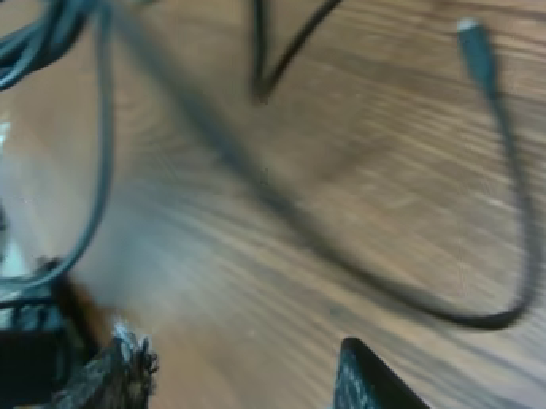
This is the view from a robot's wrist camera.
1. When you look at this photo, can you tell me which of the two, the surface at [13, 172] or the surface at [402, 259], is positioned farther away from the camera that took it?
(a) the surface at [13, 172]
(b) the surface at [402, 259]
a
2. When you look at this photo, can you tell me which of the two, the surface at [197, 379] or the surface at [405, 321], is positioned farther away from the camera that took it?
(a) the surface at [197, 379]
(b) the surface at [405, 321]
a
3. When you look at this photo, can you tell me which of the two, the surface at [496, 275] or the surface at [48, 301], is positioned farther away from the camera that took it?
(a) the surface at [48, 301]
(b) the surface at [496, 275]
a
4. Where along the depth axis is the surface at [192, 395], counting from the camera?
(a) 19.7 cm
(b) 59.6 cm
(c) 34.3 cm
c
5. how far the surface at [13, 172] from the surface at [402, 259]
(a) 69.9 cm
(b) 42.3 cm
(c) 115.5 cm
a
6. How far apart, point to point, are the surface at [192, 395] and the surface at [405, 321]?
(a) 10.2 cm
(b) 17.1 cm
b
